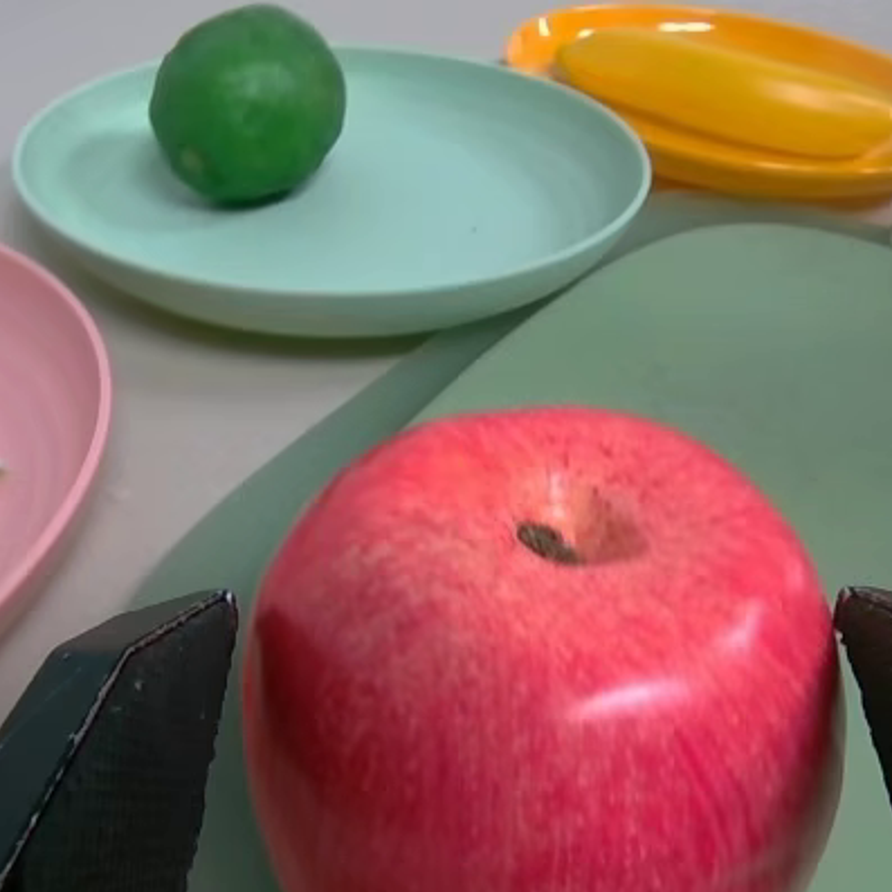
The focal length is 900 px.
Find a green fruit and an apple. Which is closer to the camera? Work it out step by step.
Green fruit: pixel (246, 106), depth: about 26.5 cm
Apple: pixel (544, 729), depth: about 8.6 cm
Compare the depths: 8.6 < 26.5
Closer: apple
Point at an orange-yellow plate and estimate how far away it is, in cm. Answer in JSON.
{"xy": [690, 158], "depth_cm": 31.7}
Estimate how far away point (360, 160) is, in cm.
31.5
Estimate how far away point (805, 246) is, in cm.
30.3
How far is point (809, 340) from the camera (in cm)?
25.9
